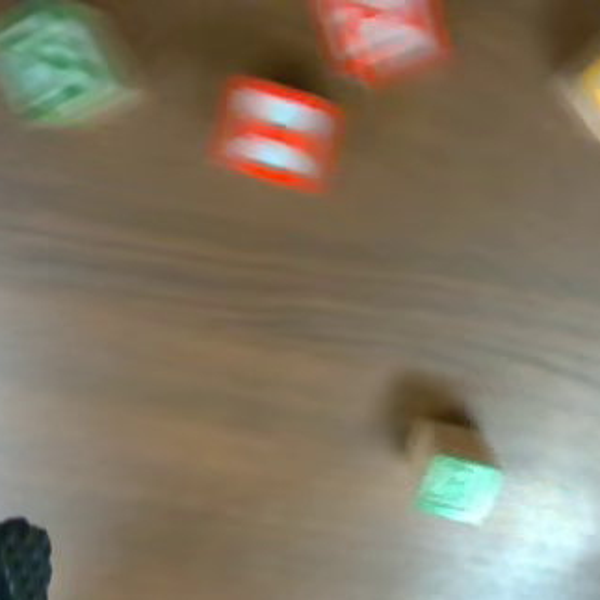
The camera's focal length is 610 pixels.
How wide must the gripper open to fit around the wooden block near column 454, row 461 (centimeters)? Something like 3.8 centimeters.
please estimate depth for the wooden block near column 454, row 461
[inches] Somewhere near 10.2 inches.
